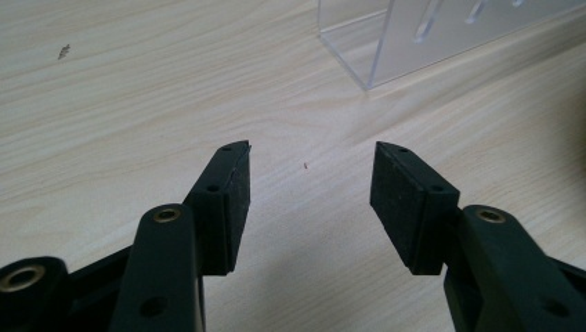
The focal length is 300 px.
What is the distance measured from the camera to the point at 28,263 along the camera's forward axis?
0.190 ft

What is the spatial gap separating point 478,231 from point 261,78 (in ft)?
0.53

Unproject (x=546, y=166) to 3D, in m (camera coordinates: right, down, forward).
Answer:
(0.138, 0.001, 0.161)

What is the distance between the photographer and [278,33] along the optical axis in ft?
0.72

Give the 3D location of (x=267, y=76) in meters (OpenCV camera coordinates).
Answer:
(-0.016, -0.058, 0.197)

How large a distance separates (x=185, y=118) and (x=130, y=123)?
33 millimetres

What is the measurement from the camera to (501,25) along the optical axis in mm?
200

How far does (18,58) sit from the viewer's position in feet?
0.68

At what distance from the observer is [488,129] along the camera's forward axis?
174mm

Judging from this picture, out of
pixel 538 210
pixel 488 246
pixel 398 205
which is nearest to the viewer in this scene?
pixel 488 246

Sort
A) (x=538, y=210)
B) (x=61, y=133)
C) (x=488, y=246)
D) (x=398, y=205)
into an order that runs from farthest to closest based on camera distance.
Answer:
(x=61, y=133), (x=538, y=210), (x=398, y=205), (x=488, y=246)

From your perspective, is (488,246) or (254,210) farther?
(254,210)

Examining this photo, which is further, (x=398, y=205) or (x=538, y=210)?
(x=538, y=210)

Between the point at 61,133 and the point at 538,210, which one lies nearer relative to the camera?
the point at 538,210

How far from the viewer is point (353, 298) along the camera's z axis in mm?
126

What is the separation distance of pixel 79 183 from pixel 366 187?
5.93 inches

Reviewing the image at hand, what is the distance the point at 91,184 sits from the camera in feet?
0.51

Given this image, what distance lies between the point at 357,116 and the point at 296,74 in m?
0.05

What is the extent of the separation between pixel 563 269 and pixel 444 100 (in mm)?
142

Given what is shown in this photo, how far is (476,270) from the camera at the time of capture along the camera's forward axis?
0.204 ft

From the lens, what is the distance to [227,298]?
0.13 m

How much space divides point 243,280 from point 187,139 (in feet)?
0.28

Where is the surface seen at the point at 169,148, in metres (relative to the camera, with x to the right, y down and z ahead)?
(-0.069, -0.009, 0.168)
